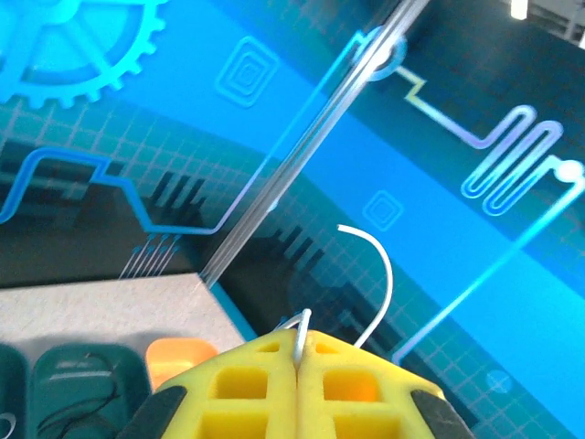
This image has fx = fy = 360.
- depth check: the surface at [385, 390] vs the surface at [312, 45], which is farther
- The more distant is the surface at [312, 45].
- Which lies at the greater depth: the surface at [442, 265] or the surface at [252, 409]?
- Looks like the surface at [442, 265].
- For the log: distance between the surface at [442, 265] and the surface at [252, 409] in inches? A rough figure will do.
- Around 30 in.
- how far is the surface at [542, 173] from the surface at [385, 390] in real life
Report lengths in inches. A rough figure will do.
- The distance is about 30 in.
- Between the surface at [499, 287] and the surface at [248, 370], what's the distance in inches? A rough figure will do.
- roughly 29 in
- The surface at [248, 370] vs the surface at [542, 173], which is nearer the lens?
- The surface at [248, 370] is closest.
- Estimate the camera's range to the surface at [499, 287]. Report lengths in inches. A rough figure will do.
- It's roughly 27 in from the lens.
